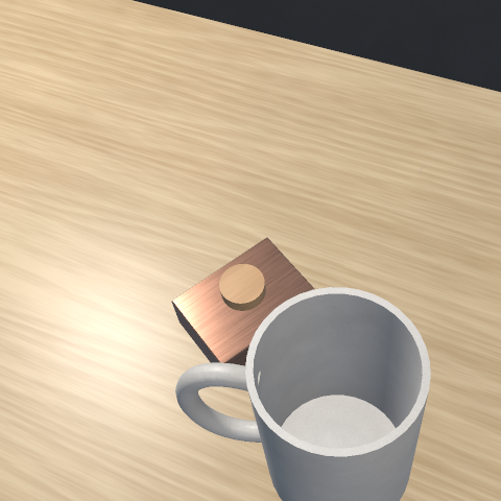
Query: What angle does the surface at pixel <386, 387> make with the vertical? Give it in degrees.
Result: 0°
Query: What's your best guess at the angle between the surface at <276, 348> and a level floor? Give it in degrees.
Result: 90°
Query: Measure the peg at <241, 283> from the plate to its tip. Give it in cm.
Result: 0.8 centimetres
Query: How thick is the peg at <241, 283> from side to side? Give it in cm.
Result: 2.4 centimetres
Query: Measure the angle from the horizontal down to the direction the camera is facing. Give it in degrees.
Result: 57°
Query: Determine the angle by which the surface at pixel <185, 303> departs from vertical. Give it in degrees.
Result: 90°
